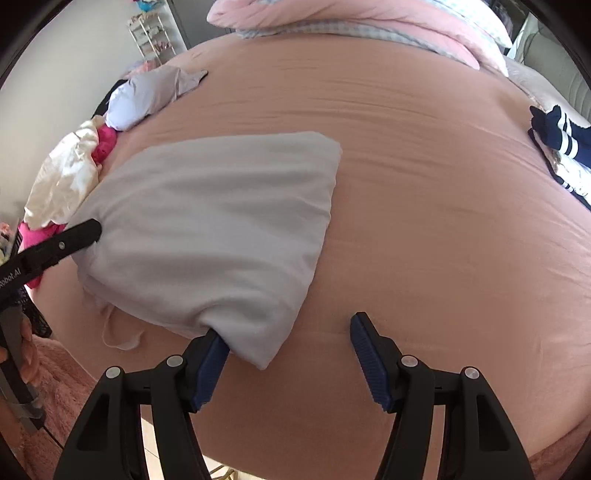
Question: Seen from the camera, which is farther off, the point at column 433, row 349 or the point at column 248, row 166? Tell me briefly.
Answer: The point at column 248, row 166, by depth.

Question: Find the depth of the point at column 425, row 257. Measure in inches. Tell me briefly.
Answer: 5.2 inches from the camera.

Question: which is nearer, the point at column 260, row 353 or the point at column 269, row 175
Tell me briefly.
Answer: The point at column 260, row 353 is closer.

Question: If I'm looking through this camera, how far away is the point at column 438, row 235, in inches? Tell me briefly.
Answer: That's 5.4 inches.

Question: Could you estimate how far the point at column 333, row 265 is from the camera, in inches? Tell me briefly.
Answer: 5.4 inches from the camera.

